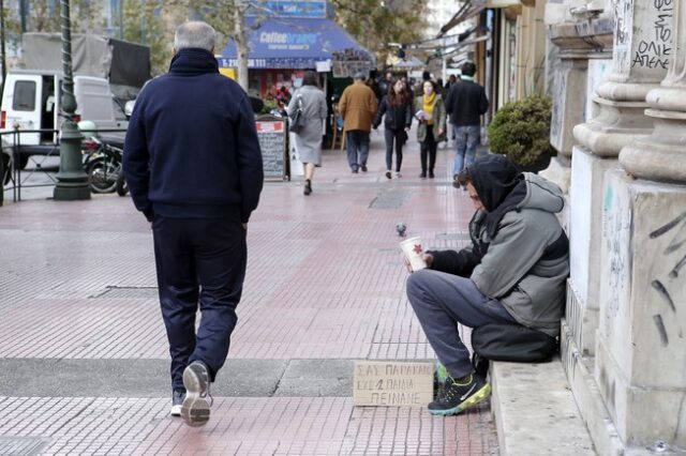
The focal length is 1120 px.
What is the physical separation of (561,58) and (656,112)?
4369mm

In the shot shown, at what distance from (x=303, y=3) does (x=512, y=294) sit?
84.1 feet

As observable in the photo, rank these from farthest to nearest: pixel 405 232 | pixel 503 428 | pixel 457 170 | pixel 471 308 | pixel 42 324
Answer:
pixel 457 170 > pixel 405 232 > pixel 42 324 > pixel 471 308 > pixel 503 428

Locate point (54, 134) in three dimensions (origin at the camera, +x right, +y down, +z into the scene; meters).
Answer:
(-5.98, -1.94, 23.25)

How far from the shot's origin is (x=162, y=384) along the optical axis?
6074 mm

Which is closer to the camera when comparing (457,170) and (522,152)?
(522,152)

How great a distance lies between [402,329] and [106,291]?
9.14ft

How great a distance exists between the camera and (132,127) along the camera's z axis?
5234 millimetres

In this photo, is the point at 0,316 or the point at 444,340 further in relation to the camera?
the point at 0,316

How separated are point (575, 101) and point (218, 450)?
3.74 meters

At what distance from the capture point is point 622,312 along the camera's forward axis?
3684 mm

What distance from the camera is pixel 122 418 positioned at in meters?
5.48

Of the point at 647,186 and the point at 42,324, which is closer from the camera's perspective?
the point at 647,186

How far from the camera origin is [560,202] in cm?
531

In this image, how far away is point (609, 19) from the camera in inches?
224

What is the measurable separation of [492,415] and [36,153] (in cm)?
1737

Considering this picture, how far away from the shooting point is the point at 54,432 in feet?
17.3

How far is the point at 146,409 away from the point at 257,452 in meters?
0.90

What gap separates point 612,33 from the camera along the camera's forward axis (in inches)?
218

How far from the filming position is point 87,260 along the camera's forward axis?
34.6ft

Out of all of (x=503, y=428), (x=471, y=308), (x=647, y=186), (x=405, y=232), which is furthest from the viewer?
(x=405, y=232)

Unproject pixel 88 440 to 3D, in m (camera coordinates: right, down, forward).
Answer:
(-1.17, 0.97, 5.14)

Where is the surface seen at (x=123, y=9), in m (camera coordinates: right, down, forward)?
(-10.81, -10.81, 55.41)
